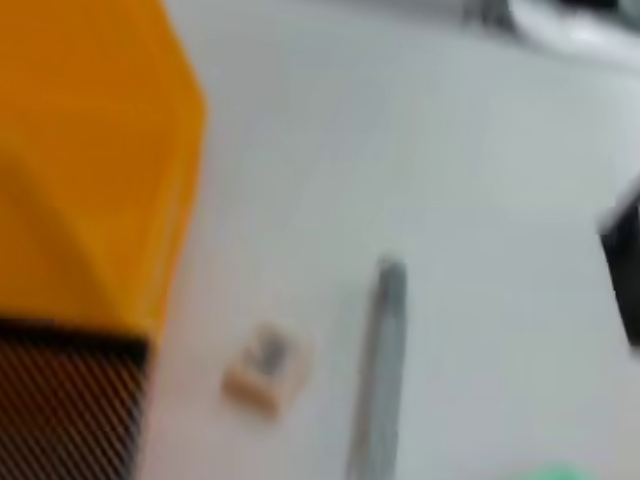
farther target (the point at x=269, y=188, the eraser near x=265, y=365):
the point at x=269, y=188
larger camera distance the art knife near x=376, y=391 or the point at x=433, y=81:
the point at x=433, y=81
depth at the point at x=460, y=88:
52 cm
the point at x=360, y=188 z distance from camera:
45 cm
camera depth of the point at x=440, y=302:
40 cm
